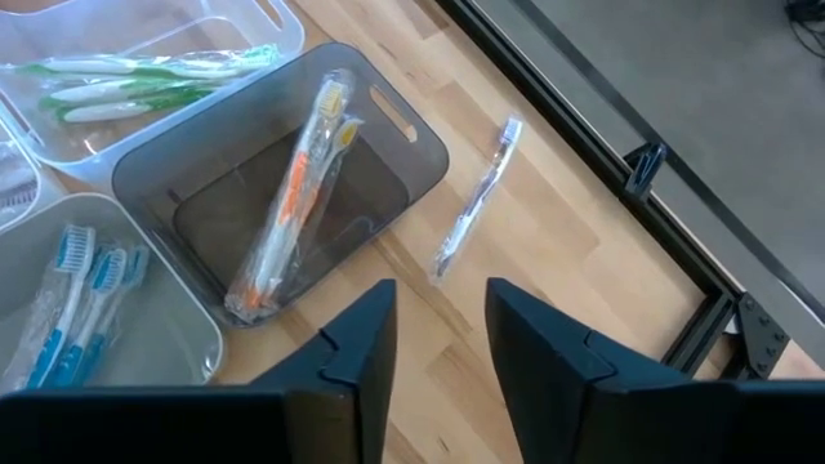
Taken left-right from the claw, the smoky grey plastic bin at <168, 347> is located 7.3 inches to the left.
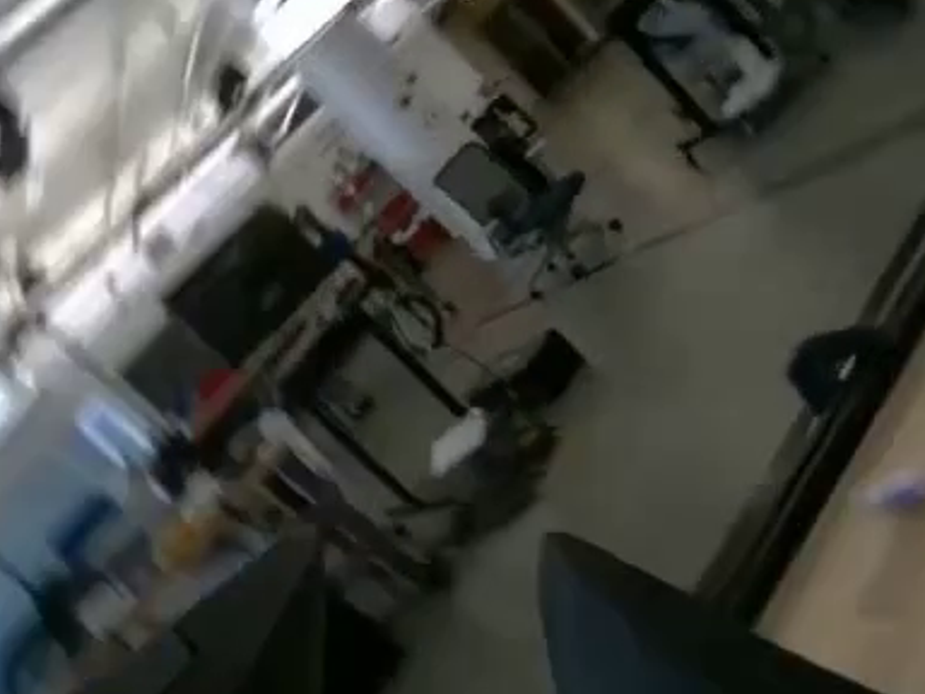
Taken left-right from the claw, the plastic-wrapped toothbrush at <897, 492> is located 11.6 inches to the right.
